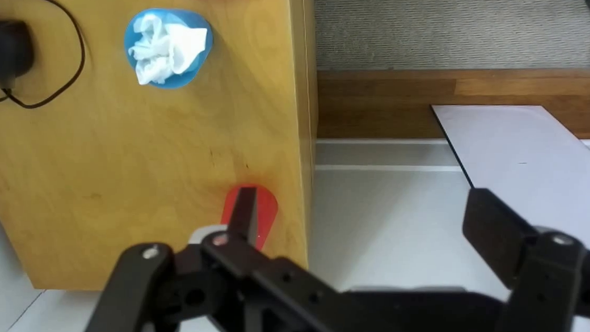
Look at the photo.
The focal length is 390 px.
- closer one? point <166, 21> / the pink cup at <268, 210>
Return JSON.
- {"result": "point <166, 21>"}
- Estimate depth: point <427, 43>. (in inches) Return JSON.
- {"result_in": 45.7}
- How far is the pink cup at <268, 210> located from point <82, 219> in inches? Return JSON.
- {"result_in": 12.0}
